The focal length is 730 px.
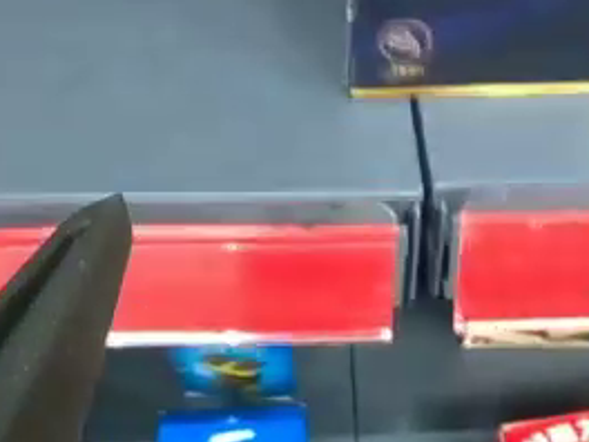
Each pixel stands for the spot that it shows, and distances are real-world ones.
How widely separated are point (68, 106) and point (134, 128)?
0.084 feet

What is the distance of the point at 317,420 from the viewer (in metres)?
0.61

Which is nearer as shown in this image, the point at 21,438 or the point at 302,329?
the point at 21,438

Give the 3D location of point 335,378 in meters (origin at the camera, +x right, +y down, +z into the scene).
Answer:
(0.037, 0.137, 0.627)

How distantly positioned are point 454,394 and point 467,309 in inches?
16.11

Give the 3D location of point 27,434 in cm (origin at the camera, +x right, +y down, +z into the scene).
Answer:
(-3.0, 2.5, 8.6)

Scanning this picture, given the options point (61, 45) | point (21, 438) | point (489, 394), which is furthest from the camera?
point (489, 394)

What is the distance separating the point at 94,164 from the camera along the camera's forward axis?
9.16 inches

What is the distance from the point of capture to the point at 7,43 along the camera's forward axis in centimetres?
27.1

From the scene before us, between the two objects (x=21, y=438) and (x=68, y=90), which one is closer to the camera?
(x=21, y=438)

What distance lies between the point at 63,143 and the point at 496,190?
137 millimetres

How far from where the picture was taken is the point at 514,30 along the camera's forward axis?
22.8 cm

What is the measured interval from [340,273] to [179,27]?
116 mm

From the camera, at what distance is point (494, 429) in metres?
0.59

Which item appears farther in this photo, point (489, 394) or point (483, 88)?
point (489, 394)

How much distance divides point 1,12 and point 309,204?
0.15m

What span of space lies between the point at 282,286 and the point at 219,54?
0.300 feet

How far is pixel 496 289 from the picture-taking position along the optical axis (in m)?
0.23

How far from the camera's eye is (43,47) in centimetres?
26.9

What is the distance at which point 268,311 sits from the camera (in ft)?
0.76

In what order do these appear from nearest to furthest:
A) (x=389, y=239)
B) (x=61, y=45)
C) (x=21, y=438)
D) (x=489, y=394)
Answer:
(x=21, y=438) → (x=389, y=239) → (x=61, y=45) → (x=489, y=394)

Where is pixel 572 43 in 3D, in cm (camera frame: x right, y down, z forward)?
(9.1, -5.8, 23.1)

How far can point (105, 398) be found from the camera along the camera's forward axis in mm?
615
